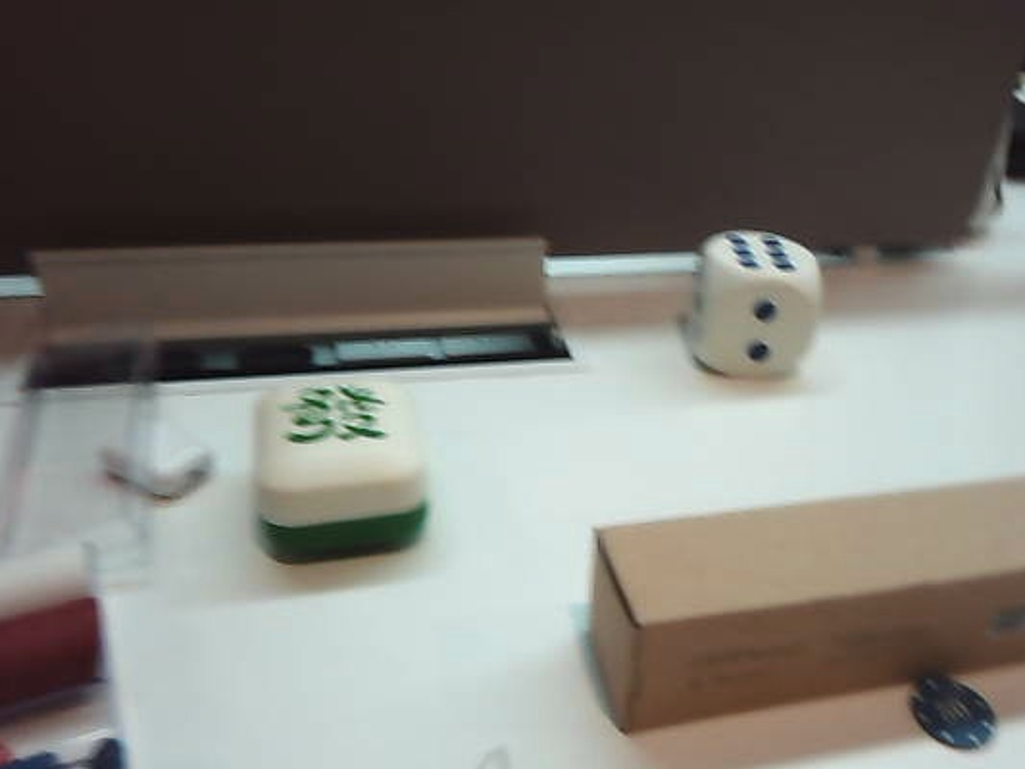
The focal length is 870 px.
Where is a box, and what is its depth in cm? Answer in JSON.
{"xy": [758, 606], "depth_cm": 37.1}
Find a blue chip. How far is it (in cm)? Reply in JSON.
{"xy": [956, 716], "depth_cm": 41.3}
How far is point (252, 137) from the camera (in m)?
0.63
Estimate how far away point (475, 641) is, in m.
0.43
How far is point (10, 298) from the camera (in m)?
0.67
